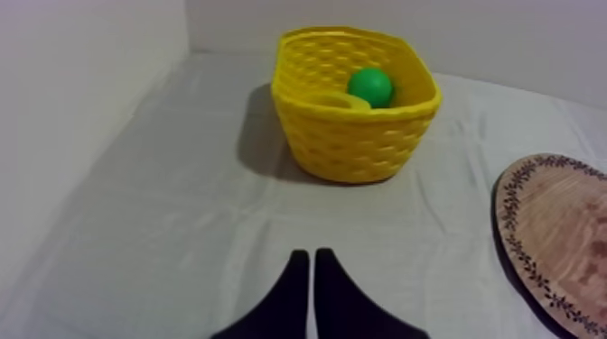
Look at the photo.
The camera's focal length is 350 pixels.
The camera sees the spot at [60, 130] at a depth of 15 inches.
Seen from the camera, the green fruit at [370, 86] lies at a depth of 19 inches.
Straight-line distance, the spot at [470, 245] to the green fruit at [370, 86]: 10 inches.
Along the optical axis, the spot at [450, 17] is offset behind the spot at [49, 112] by 10 inches.
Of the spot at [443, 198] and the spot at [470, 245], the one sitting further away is the spot at [443, 198].
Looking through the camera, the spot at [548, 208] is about 15 inches away.
